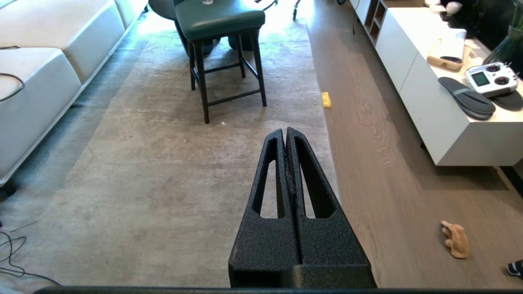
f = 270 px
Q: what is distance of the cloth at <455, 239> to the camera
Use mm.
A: About 1075 millimetres
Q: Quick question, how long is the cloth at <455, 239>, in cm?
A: About 14.0 centimetres
